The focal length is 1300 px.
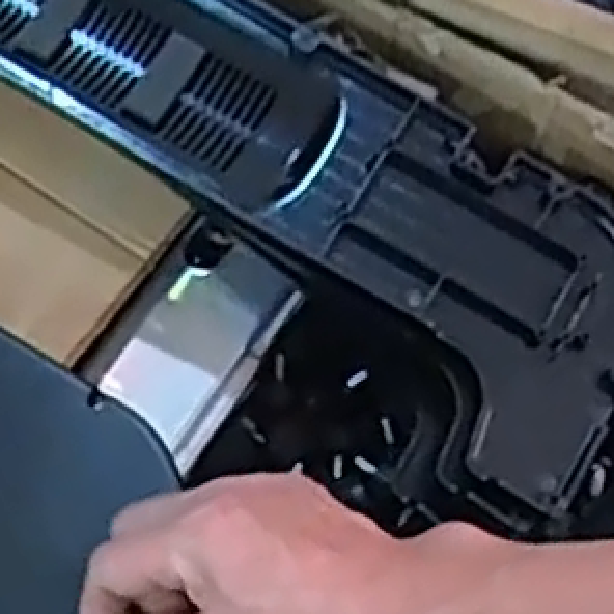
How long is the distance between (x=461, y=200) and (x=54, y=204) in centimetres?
23.0

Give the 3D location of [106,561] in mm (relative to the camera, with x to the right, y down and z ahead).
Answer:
(-82, 104, 522)

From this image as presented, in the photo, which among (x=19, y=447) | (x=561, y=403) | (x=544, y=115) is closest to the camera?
(x=19, y=447)

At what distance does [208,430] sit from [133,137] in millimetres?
170

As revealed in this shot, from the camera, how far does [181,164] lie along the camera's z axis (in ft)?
2.318

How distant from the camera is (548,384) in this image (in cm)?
69.0

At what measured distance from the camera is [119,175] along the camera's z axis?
75.5cm

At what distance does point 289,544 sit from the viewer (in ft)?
1.623

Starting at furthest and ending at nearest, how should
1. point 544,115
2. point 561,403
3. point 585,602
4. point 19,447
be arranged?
1. point 544,115
2. point 561,403
3. point 19,447
4. point 585,602

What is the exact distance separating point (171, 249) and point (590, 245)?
235 millimetres

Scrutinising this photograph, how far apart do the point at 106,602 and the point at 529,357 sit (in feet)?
0.910

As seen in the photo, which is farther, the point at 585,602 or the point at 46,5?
the point at 46,5

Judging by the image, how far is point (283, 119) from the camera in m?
0.723

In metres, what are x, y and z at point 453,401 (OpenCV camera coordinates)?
(0.077, 0.050, 0.689)

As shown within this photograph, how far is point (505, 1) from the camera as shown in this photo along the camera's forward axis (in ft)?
2.483

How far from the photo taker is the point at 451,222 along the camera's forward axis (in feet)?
2.377

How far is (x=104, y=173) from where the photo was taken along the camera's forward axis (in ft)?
2.478

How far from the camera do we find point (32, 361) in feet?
2.116

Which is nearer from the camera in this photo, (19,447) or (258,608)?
(258,608)

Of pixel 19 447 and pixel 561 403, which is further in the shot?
pixel 561 403

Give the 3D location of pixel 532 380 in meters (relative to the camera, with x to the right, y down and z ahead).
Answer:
(0.118, 0.039, 0.688)

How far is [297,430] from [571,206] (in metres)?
0.195

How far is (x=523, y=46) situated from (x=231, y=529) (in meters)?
0.388
